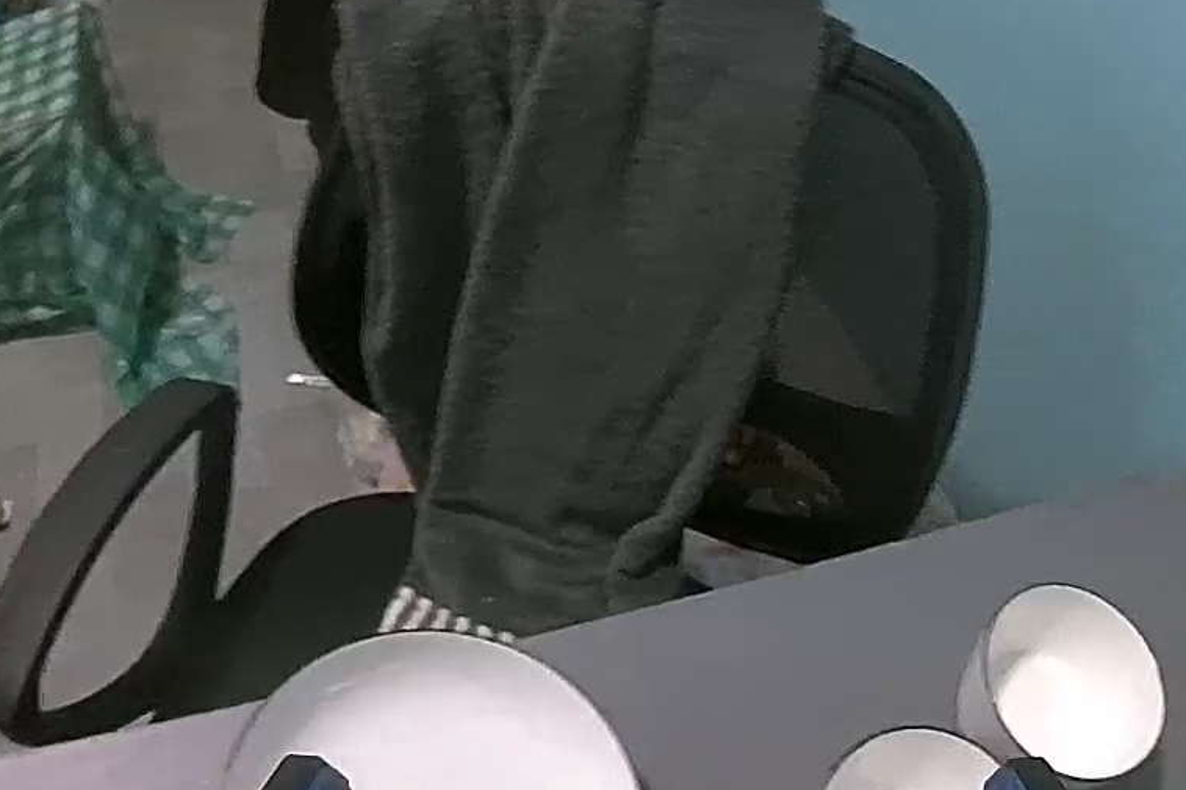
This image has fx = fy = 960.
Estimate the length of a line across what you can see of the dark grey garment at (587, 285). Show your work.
Physical size ≈ 25.8 cm
Opposite edges: (370, 231), (771, 331)
Size in the image = √((771 - 370)² + (331 - 231)²) = 413 px
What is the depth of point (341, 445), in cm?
132.8
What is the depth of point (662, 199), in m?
0.54
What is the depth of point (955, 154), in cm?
49.7
